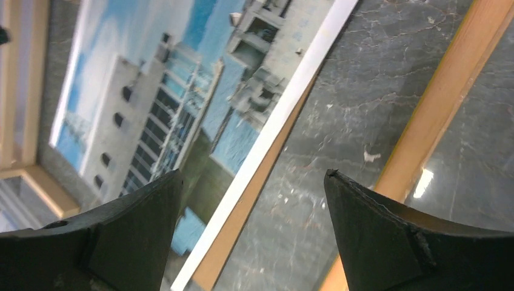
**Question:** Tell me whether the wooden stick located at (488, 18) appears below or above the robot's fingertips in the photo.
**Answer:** above

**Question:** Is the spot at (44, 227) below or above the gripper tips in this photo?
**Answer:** below

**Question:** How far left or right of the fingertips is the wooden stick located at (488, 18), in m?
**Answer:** 0.119 metres to the right

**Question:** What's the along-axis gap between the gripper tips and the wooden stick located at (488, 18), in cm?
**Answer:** 5.2 centimetres

